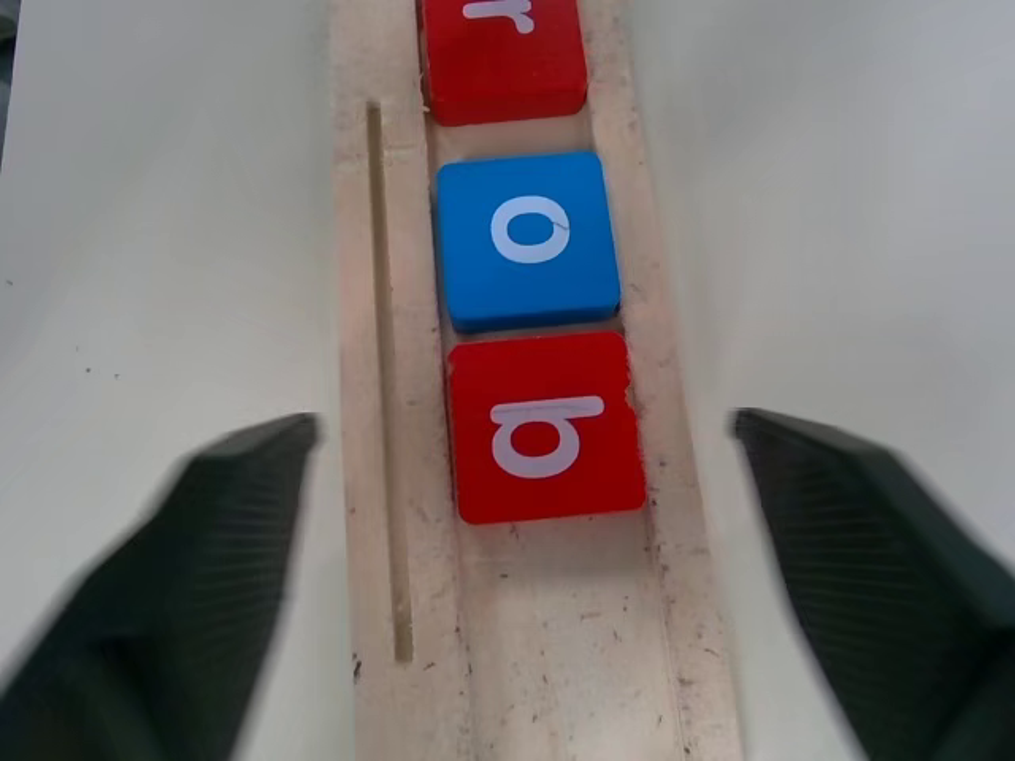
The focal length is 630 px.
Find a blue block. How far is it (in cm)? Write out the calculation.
Position in the image: (524, 222)
Opposite edges: (439, 250), (611, 233)
Size in the image = √((611 − 439)² + (250 − 233)²) = 173 px
Physical size ≈ 3.1 cm
Distance from the camera = focal length × physical size / size in the image = 630 × 3.1 / 173 = 11.3 cm
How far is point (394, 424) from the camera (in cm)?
10.7
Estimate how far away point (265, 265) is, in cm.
12.7
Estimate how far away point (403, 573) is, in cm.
10.1
